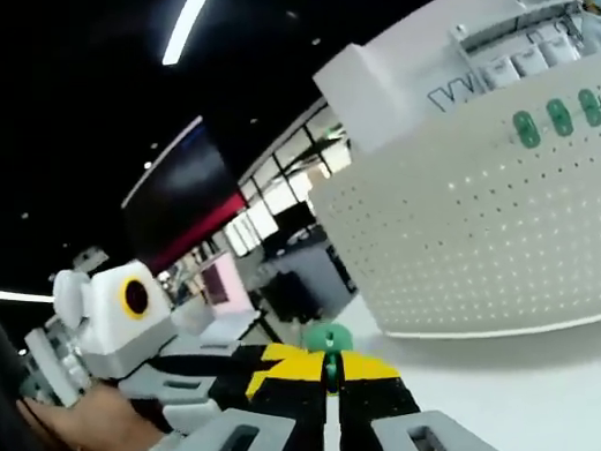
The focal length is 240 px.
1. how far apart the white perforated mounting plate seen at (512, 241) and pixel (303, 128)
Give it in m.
4.24 m
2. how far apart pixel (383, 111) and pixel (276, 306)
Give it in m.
2.52 m
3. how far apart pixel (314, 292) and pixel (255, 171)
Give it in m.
3.60 m
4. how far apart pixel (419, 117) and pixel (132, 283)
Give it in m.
2.90 m
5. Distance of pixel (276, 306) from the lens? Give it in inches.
107 in
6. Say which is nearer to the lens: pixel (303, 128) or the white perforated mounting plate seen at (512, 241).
the white perforated mounting plate seen at (512, 241)
